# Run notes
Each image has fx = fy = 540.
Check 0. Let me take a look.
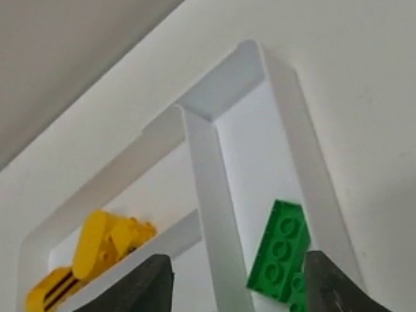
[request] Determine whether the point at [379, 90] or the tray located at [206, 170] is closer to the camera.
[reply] The point at [379, 90]
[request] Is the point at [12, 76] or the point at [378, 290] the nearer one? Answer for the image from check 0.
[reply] The point at [378, 290]
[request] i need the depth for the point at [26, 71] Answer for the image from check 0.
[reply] About 671 millimetres
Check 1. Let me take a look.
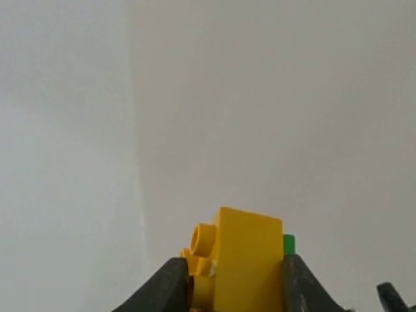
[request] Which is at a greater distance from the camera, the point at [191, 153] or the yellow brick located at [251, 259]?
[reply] The point at [191, 153]
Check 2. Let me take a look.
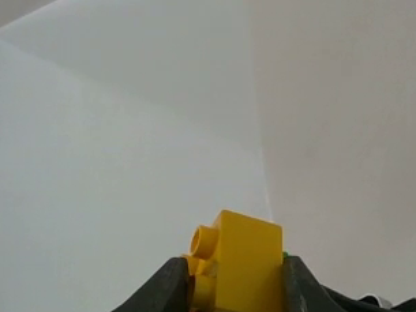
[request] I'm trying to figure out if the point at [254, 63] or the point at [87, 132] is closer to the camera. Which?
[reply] The point at [254, 63]
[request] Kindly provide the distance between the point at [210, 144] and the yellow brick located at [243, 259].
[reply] About 737 millimetres
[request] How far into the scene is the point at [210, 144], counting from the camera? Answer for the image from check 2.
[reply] About 872 millimetres
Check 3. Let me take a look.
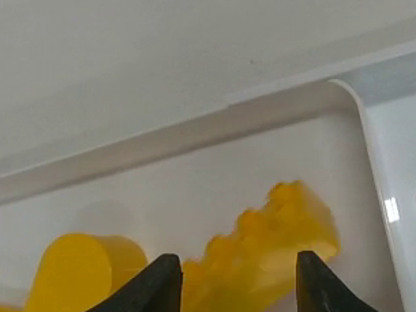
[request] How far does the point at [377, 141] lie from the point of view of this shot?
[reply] About 219 millimetres
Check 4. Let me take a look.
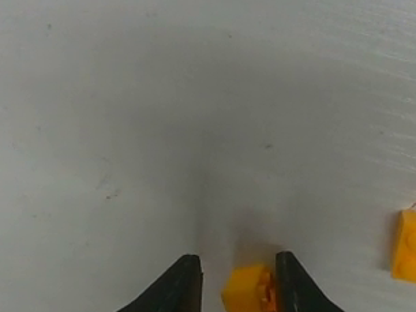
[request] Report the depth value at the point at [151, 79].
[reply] About 148 millimetres
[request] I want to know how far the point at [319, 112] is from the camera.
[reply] About 138 millimetres
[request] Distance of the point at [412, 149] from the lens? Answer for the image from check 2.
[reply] About 635 millimetres
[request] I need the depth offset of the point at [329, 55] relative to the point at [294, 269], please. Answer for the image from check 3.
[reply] About 66 millimetres
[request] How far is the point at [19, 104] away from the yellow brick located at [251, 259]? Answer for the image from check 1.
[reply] About 855 millimetres
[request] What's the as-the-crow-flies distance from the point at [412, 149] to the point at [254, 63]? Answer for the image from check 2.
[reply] About 249 millimetres
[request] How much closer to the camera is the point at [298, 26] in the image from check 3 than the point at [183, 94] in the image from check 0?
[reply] 189 millimetres
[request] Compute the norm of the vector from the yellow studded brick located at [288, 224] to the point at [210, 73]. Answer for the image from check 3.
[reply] About 110 millimetres
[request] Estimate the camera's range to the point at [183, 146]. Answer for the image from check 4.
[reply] About 150 millimetres
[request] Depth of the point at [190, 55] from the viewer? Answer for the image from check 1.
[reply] About 755 millimetres
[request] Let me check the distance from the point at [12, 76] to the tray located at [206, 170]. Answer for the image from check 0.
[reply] About 371 millimetres
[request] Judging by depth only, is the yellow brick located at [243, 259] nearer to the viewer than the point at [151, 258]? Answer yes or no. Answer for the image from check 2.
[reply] Yes
